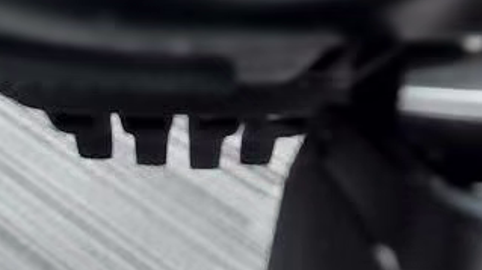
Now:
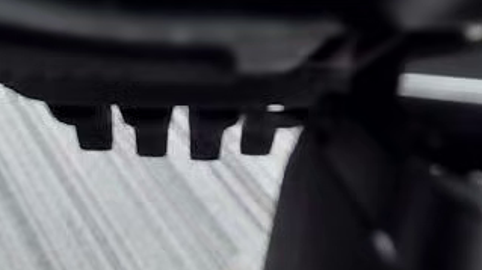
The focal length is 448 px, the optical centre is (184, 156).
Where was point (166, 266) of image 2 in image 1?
[193, 257]
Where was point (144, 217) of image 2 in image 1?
[156, 222]
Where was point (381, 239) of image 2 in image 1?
on the gripper
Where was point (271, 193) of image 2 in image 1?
hidden
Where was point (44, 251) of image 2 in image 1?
out of view
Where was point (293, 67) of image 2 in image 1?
on the gripper
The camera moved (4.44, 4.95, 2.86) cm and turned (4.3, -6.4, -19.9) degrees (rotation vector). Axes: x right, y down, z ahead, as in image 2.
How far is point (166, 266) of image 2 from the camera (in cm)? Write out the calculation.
Match in image 1: (193, 257)
Lens distortion: small
With the camera's turn undone = (193, 257) rotated by (-4.3, 6.4, 19.9) degrees = (201, 299)
Shift in x = 201 - 166 = 35 px
Pixels from centre = 201 - 184 = 17 px
Depth = (focal length * move right - pixels from centre * move ahead) / shift = (448 * 4.44 - 17 * 2.86) / 35 = (1989.12 - 48.62) / 35 = 1940.5 / 35 = 55.4 cm
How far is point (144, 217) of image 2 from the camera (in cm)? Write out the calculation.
Match in image 1: (156, 222)
Lens distortion: small
With the camera's turn undone = (156, 222) rotated by (-4.3, 6.4, 19.9) degrees = (178, 251)
Shift in x = 178 - 144 = 34 px
Pixels from centre = 178 - 184 = -6 px
Depth = (focal length * move right - pixels from centre * move ahead) / shift = (448 * 4.44 - (-6) * 2.86) / 34 = (1989.12 - (-17.16)) / 34 = 2006.28 / 34 = 59.0 cm
